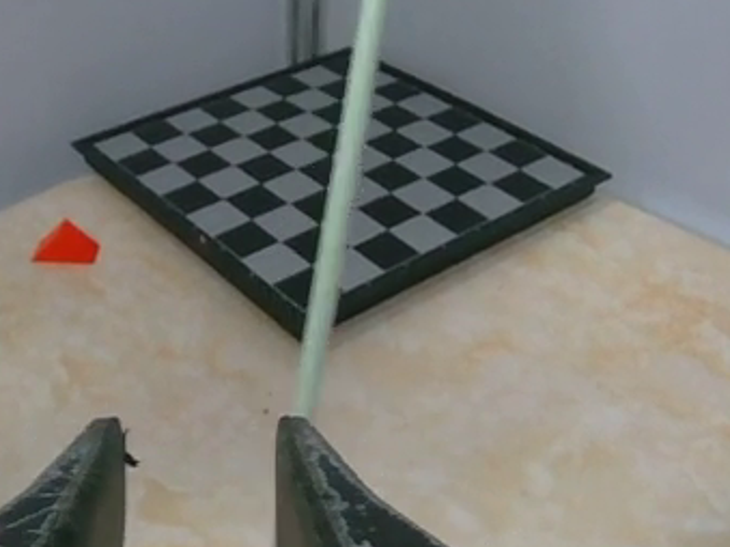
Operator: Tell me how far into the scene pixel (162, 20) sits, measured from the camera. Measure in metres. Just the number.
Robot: 0.835
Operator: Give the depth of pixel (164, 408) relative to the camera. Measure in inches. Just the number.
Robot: 22.2
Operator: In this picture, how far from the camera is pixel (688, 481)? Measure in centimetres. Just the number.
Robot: 55.1
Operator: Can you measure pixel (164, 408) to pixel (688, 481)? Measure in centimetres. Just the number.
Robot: 30.6
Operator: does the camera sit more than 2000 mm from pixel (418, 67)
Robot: no
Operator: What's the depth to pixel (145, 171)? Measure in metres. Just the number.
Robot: 0.748
